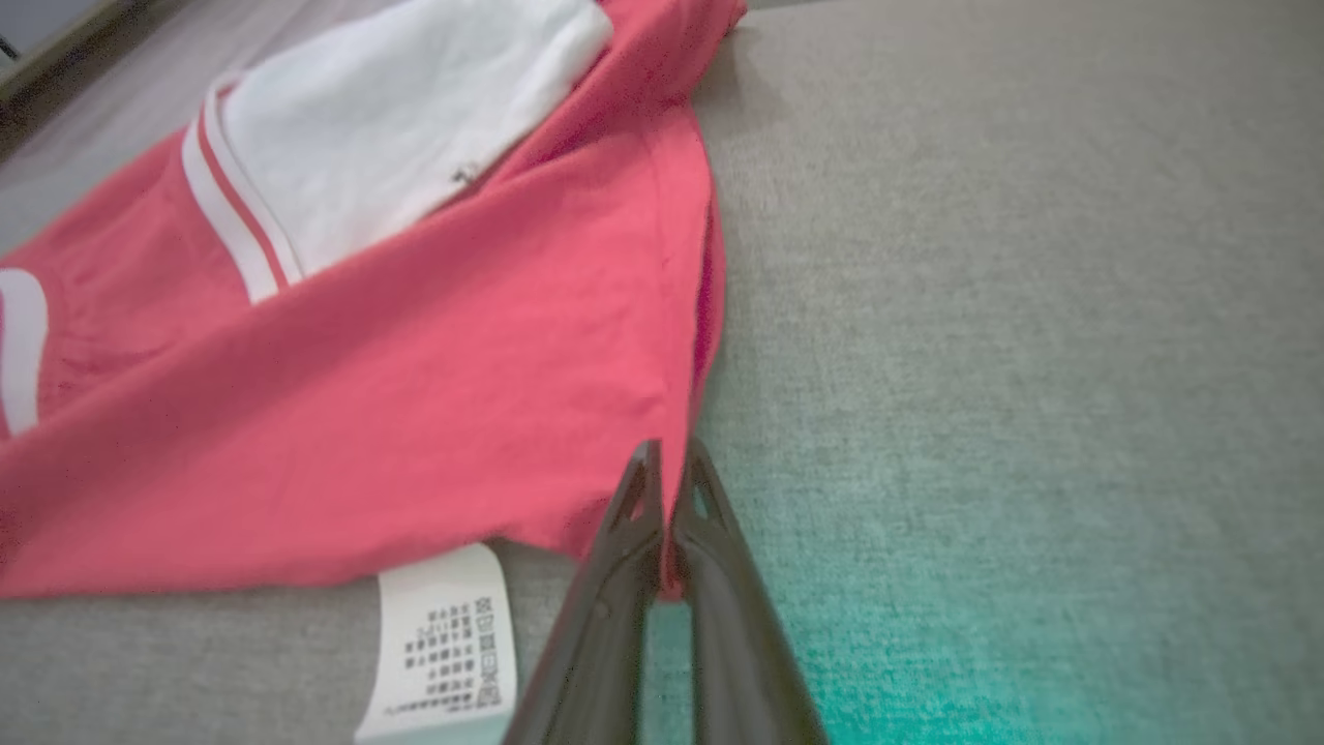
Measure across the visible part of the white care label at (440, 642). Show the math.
Real size ~ 2.7 cm
Edges: (379, 646), (515, 639)
Size in the image = sqrt((515 - 379)**2 + (646 - 639)**2) = 136 px
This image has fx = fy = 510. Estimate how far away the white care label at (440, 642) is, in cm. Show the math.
Depth = focal length * real size / size in the image = 510 * 2.7 / 136 = 10.1 cm
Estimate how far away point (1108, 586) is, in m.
0.085
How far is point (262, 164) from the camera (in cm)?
13.9
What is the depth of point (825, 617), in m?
0.089
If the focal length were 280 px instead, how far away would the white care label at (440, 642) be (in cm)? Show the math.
Depth = focal length * real size / size in the image = 280 * 2.7 / 136 = 5.6 cm
